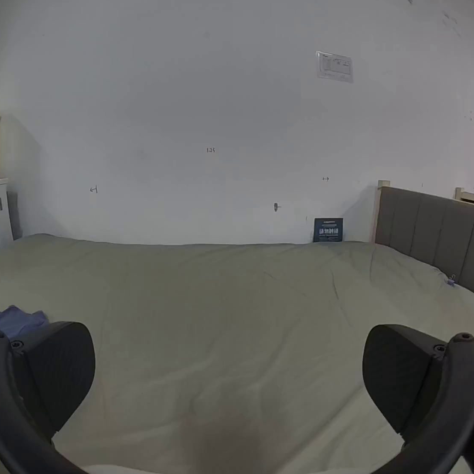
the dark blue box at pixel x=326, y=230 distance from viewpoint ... 1.280 m
